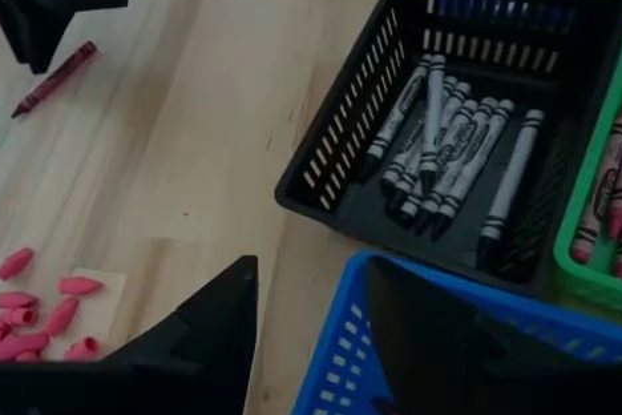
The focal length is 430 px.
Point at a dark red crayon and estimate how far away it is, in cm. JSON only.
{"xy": [61, 73], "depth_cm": 36.4}
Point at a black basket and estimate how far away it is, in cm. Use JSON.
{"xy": [529, 37], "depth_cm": 22.8}
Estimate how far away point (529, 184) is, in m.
0.213
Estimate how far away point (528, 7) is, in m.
0.217
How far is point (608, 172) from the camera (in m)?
0.203
